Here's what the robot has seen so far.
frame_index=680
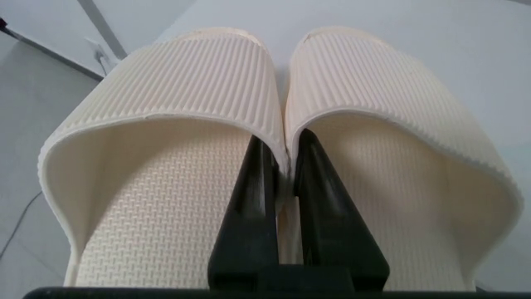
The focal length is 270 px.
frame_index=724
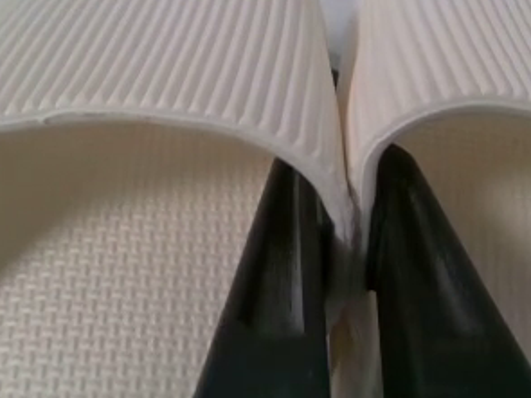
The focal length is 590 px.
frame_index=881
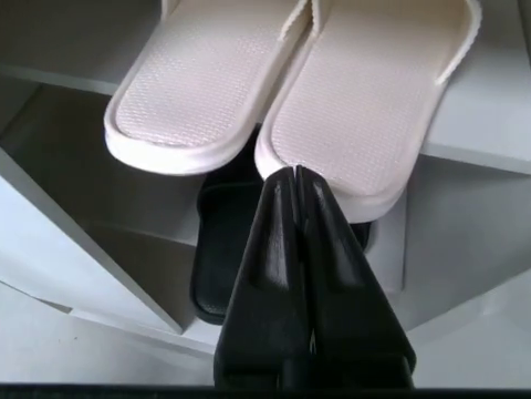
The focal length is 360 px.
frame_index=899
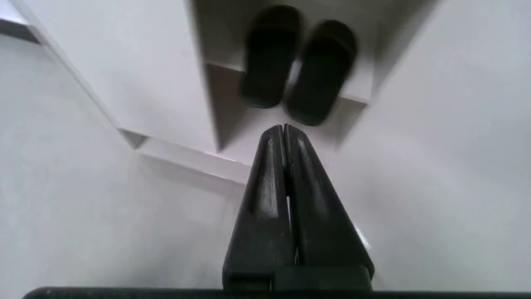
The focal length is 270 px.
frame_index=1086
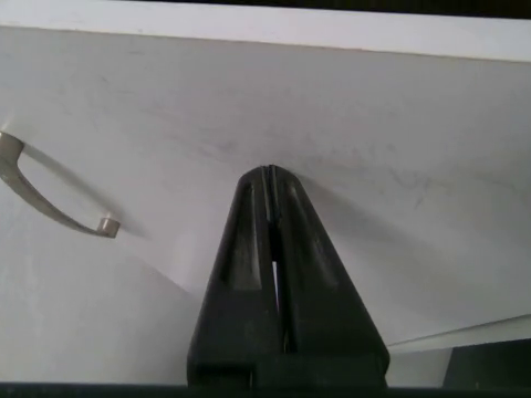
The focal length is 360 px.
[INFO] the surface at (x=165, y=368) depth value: 77 cm
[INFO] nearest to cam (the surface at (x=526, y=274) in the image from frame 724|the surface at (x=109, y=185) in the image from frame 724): The surface at (x=526, y=274) in the image from frame 724
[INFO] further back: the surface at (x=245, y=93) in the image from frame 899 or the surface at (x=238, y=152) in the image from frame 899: The surface at (x=238, y=152) in the image from frame 899
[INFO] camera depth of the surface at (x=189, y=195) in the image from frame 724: 22 cm
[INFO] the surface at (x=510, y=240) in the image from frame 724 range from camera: 19 cm
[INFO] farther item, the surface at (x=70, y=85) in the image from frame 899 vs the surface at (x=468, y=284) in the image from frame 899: The surface at (x=70, y=85) in the image from frame 899
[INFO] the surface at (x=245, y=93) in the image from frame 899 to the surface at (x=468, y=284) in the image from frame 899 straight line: 70 cm
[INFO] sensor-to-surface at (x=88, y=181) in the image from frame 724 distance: 22 cm
